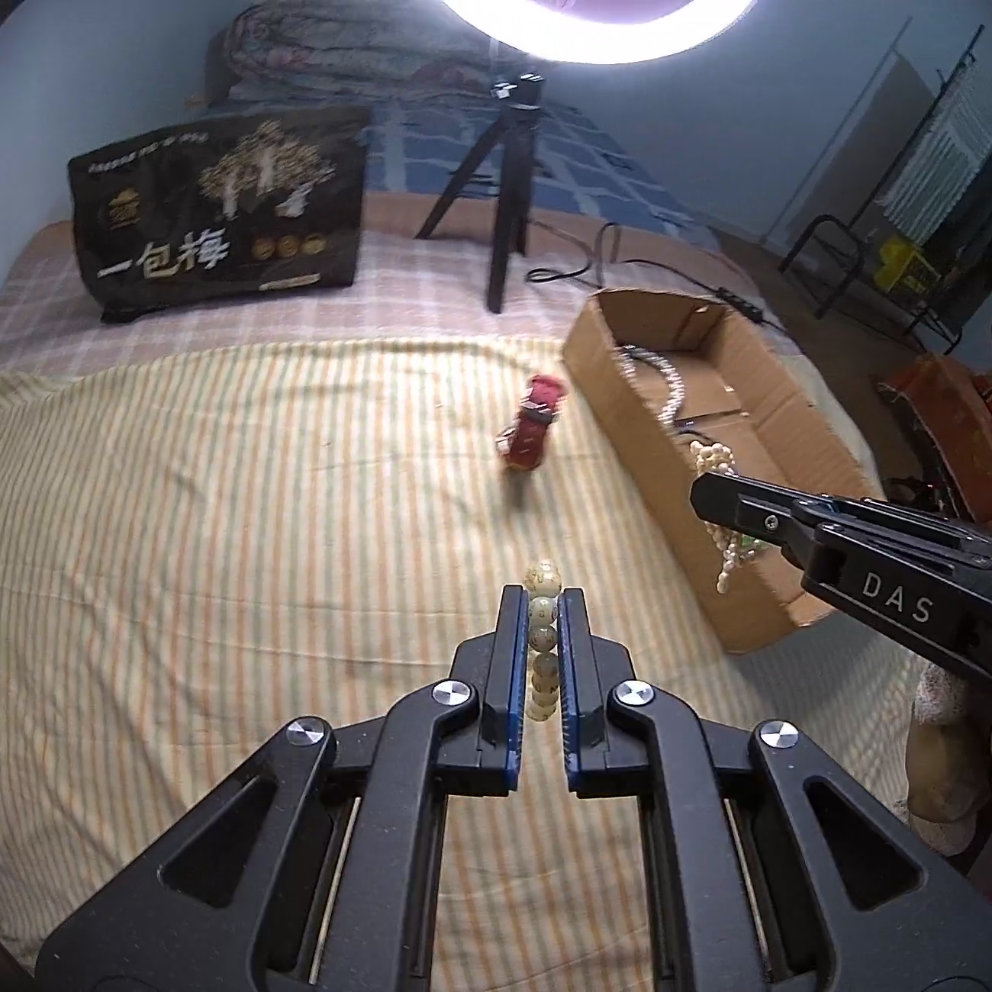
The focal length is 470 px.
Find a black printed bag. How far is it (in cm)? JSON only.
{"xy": [194, 211], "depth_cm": 22.1}
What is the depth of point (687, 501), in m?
0.259
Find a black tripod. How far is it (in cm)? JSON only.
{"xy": [513, 129], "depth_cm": 28.7}
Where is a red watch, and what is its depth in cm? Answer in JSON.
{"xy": [521, 446], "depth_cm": 25.5}
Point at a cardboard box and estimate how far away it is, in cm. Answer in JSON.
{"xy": [742, 397], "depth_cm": 39.3}
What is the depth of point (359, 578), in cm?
22.0
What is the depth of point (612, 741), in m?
0.067
